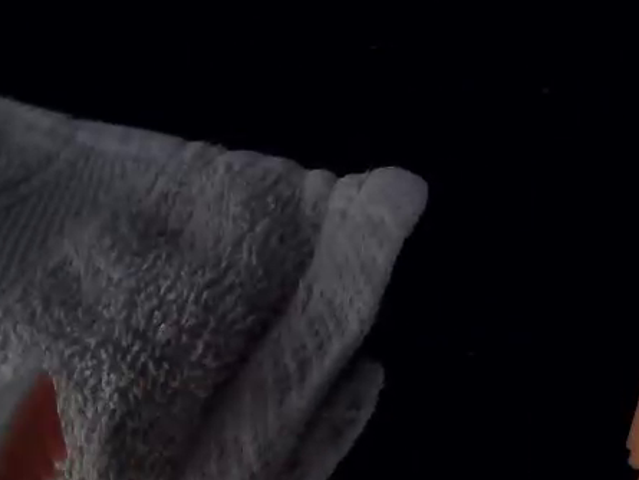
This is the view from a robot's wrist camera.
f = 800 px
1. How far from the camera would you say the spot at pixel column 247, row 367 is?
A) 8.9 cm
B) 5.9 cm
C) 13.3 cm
C
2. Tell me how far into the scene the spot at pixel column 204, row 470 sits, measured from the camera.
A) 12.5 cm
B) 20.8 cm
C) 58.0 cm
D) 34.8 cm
A
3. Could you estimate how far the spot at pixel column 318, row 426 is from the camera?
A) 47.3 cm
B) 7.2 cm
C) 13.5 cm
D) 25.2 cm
C
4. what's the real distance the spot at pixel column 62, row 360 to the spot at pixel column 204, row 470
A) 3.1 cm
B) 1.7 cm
A
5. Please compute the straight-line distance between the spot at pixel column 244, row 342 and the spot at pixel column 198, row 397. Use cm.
1.2 cm.
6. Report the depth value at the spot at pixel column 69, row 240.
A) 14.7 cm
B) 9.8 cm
A
